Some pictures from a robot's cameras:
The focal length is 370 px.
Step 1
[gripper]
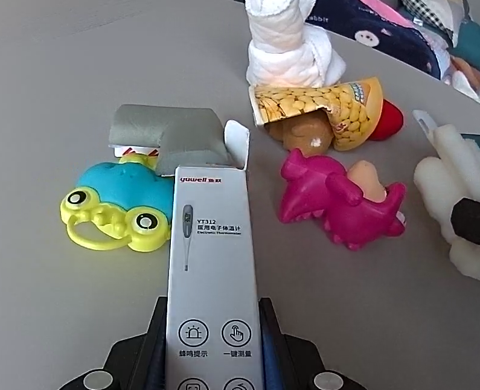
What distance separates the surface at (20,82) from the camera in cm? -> The surface at (20,82) sits about 27.1 cm away.
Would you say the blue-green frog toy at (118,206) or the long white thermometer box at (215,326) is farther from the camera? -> The blue-green frog toy is further.
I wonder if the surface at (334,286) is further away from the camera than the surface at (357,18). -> No.
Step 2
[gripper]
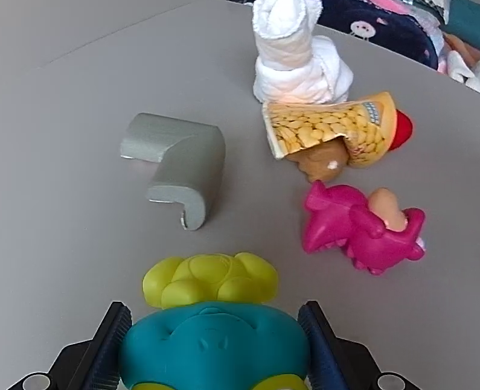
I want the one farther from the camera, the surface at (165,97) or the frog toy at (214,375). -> Looks like the surface at (165,97).
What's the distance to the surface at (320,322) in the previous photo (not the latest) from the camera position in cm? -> Depth: 15.4 cm.
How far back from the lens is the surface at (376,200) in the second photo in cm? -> About 17.6 cm from the camera.
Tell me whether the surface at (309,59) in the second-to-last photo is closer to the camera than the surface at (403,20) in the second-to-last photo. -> Yes.
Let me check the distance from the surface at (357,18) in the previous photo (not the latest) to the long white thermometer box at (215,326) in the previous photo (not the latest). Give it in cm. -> It comes to 67.1 cm.
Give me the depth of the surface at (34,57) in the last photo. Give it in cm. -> The surface at (34,57) in the last photo sits about 31.9 cm away.
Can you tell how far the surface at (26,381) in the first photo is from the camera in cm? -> I'd say 11.2 cm.
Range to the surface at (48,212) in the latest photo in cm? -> 19.8 cm, roughly.
